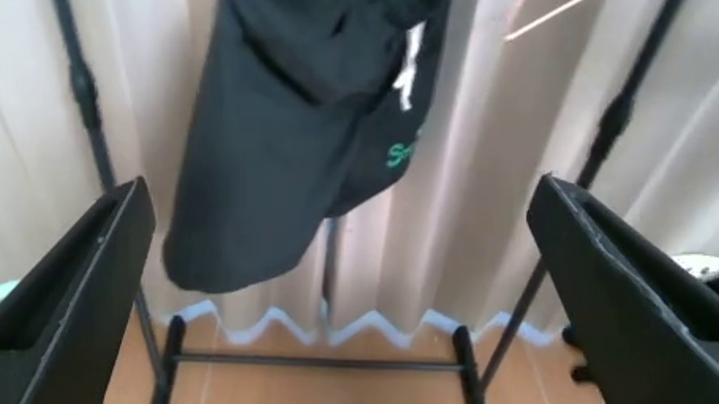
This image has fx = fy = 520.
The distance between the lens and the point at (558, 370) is 54.7 inches.
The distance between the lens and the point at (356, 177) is 32.6 inches.
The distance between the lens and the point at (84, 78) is 26.0 inches.
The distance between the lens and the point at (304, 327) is 52.8 inches.
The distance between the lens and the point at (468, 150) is 40.7 inches.
